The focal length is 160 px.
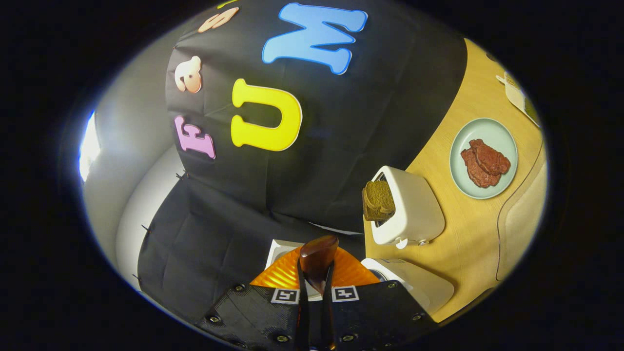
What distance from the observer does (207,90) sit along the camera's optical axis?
1.516 feet

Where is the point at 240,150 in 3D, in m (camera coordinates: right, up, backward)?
(-0.326, 0.143, -0.639)

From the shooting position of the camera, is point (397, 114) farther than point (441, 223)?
Yes

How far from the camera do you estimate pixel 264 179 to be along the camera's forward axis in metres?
0.723

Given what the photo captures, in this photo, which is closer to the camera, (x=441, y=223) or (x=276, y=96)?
(x=441, y=223)

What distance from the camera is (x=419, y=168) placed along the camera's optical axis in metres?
0.479

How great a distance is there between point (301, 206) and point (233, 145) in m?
0.485

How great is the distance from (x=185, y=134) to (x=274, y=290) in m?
0.955

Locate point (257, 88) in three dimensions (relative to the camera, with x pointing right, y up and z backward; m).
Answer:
(-0.201, 0.365, -0.447)

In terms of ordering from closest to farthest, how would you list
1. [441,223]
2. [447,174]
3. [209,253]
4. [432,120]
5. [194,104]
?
[441,223]
[447,174]
[432,120]
[194,104]
[209,253]

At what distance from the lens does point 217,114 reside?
0.540 meters

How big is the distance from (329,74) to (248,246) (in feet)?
3.606

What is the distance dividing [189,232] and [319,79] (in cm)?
132.3

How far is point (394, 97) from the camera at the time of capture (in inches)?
15.28

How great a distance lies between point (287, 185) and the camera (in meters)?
0.727

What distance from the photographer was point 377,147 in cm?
53.0

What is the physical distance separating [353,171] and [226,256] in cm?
104.0

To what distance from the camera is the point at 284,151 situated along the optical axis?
61.4cm

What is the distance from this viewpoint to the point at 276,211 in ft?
2.828

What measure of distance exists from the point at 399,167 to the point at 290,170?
45.5 centimetres

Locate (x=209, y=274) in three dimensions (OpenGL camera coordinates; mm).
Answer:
(-743, -783, -728)

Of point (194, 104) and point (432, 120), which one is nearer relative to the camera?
point (432, 120)

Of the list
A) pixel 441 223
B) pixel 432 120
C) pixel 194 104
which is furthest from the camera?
pixel 194 104
